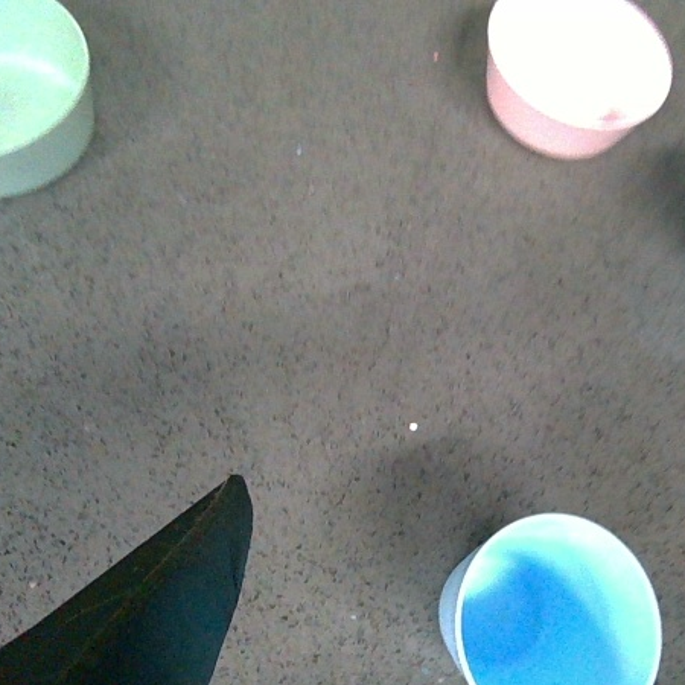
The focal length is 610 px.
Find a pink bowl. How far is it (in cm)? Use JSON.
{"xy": [580, 69], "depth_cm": 41.5}
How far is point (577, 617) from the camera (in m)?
0.262
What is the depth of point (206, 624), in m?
0.085
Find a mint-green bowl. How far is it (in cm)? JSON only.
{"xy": [19, 95], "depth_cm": 33.2}
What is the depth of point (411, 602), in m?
0.282
